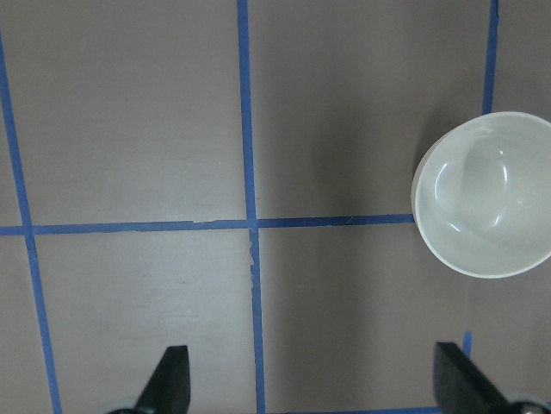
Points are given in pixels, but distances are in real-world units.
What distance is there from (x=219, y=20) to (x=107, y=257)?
27.0 cm

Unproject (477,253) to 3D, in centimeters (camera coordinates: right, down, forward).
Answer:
(19.7, 4.8, 40.6)

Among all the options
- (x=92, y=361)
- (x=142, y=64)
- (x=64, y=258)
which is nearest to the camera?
(x=142, y=64)

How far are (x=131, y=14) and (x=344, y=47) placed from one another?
0.664 feet

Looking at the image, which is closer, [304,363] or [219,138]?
[219,138]

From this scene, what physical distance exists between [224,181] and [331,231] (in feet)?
0.408

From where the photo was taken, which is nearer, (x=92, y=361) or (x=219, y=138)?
(x=219, y=138)

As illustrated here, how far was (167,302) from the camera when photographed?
44.8cm

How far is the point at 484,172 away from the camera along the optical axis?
410 millimetres

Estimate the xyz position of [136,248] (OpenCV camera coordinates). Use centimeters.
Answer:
(-15.7, 4.6, 43.2)

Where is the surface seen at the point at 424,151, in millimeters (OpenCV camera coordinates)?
(144, -56, 410)

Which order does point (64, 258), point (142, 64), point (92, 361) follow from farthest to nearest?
1. point (92, 361)
2. point (64, 258)
3. point (142, 64)

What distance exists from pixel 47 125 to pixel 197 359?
298 millimetres

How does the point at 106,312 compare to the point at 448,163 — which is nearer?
the point at 448,163

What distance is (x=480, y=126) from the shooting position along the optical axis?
0.385 m

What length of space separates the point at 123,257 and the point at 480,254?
1.220 feet

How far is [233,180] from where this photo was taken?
41.5 cm

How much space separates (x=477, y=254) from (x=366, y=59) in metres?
0.222

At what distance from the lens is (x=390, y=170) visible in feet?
1.361

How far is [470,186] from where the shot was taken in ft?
1.358

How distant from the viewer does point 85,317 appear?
45.1 cm

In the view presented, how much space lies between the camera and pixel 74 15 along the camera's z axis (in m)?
0.373

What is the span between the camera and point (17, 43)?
37.9 cm
